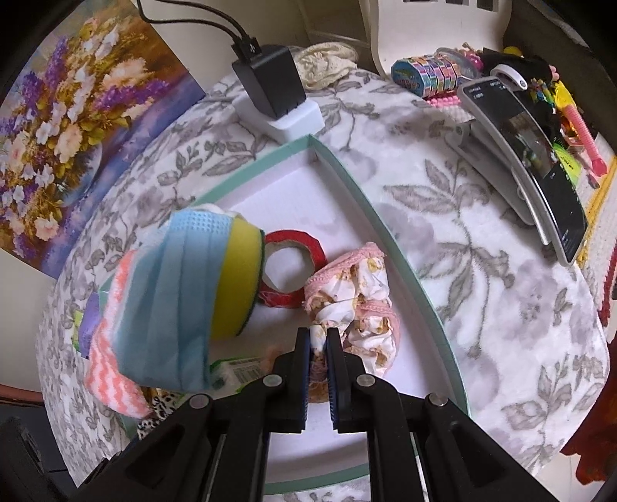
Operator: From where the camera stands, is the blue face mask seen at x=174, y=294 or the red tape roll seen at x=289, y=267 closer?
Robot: Looks like the blue face mask.
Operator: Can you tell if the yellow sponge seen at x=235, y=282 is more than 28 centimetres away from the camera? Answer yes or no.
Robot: no
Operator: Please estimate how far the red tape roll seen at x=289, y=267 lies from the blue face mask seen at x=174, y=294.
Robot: Looks like 9.3 centimetres.
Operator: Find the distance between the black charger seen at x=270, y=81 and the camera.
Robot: It's roughly 14.5 centimetres from the lens.
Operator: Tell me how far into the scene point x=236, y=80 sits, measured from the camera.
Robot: Its depth is about 29.1 centimetres.
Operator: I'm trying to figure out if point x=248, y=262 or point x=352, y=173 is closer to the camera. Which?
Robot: Point x=248, y=262 is nearer the lens.
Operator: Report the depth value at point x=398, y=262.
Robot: About 13.4 centimetres.
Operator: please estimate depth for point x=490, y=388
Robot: Roughly 11.5 centimetres from the viewpoint.
